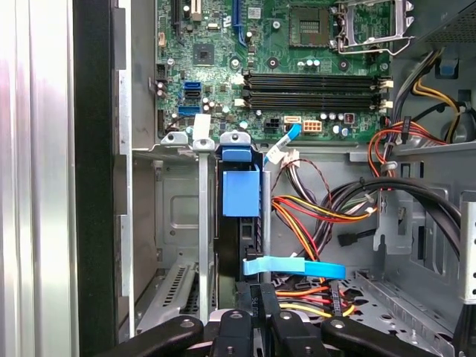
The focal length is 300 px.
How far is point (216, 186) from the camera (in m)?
0.171
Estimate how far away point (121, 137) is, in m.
0.154
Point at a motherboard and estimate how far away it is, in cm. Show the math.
Location: (256, 65)
Edge pixels: (156, 71), (388, 71)
Span in the image = 388 - 156 = 232 px
Physical span ≈ 24.0 cm
Distance = focal length · physical span / span in the image = 300 · 24.0 / 232 = 31.0 cm
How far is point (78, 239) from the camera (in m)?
0.149
